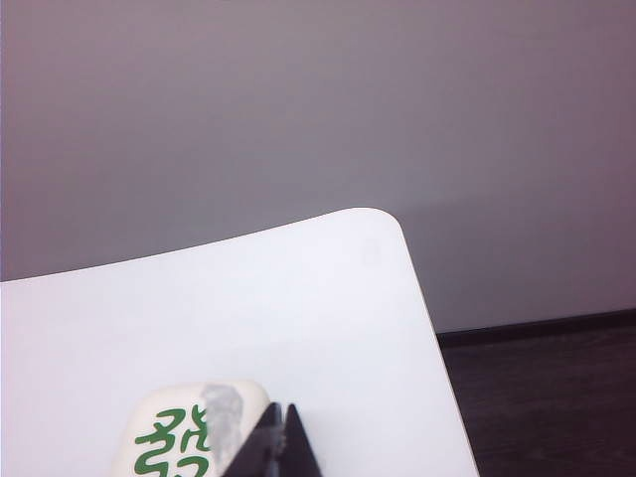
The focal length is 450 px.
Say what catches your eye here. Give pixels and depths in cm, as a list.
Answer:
- foam mahjong (184, 432): 30.7 cm

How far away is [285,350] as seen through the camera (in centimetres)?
35.8

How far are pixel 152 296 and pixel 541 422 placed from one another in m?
0.974

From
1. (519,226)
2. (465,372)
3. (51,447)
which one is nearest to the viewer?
(51,447)

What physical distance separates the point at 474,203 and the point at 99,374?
2.279 feet

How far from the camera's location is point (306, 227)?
1.574ft

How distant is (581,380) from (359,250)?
3.145ft

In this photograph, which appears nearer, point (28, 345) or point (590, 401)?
point (28, 345)

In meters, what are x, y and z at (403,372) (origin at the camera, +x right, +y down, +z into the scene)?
(0.057, 0.097, 0.324)

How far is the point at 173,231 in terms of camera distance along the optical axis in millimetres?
861

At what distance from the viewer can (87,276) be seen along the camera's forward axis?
47.9 centimetres

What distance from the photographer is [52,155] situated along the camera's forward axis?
742 millimetres

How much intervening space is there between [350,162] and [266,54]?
0.225m

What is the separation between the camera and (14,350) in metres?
0.412

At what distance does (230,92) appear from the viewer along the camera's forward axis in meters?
0.680

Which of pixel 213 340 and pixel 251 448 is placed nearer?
pixel 251 448

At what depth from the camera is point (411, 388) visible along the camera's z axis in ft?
1.029

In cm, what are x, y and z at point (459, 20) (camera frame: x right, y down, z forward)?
(18.5, -29.5, 61.8)
